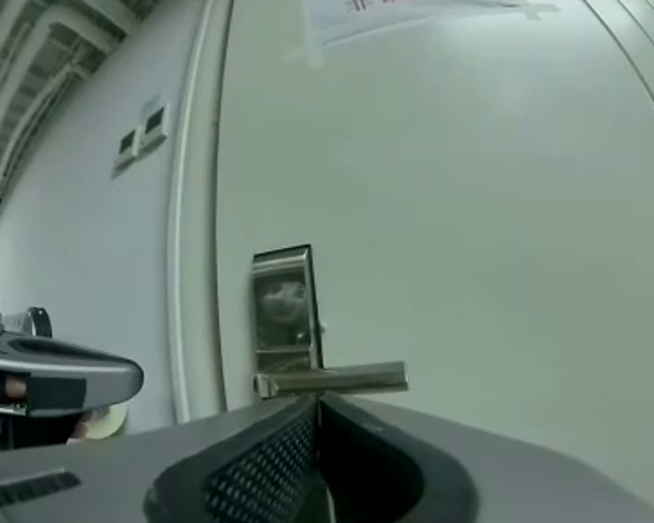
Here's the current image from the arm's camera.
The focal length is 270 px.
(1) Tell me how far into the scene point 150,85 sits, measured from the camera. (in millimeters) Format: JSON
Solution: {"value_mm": 548}
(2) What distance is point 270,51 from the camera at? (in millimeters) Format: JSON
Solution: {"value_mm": 354}
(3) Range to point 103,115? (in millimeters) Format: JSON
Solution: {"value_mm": 653}
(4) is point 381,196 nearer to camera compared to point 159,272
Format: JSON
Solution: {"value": true}
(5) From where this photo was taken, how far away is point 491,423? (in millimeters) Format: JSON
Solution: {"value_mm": 199}
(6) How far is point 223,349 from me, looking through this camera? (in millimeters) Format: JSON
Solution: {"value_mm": 302}
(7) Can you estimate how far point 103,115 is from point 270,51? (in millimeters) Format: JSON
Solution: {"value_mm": 701}
